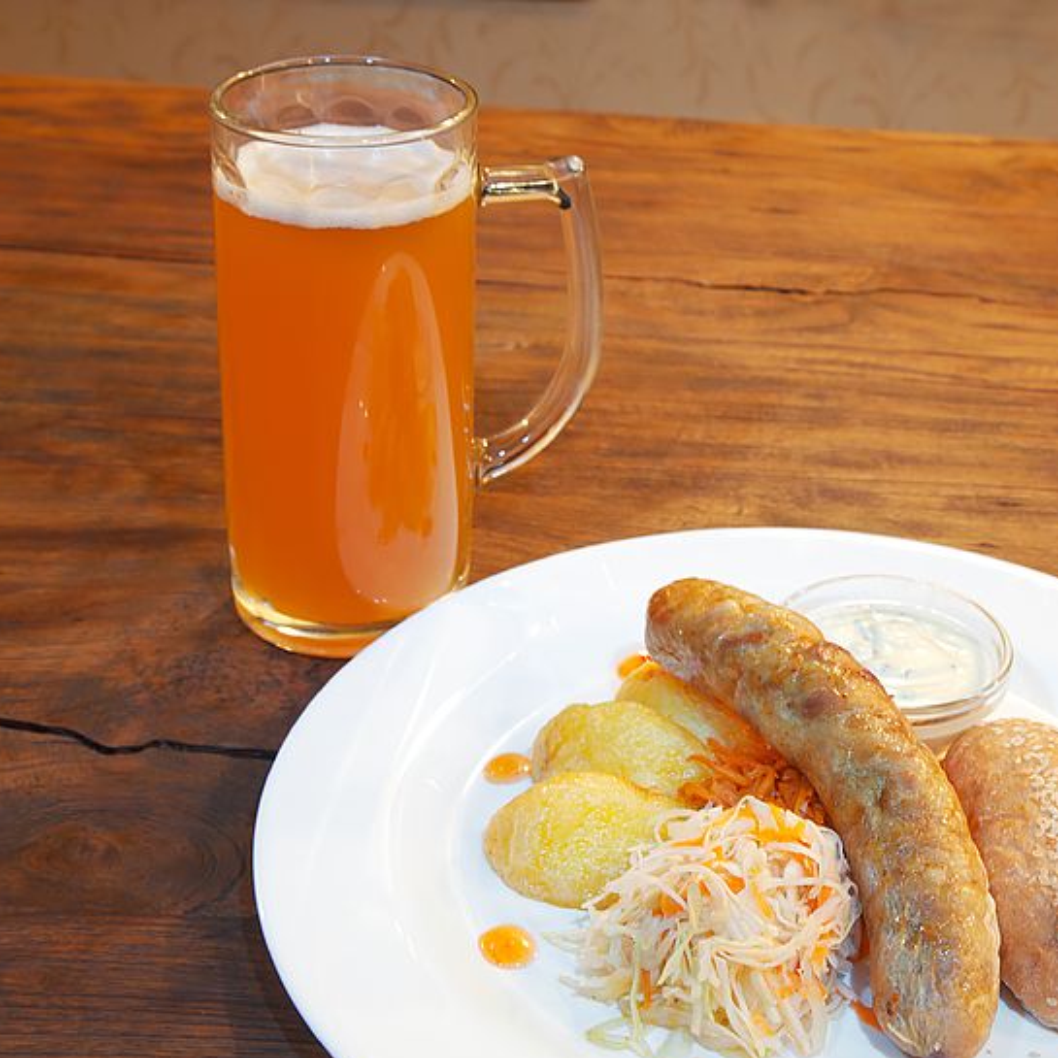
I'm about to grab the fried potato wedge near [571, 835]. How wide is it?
Roughly 0.033 m.

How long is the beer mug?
My estimate is 0.168 m.

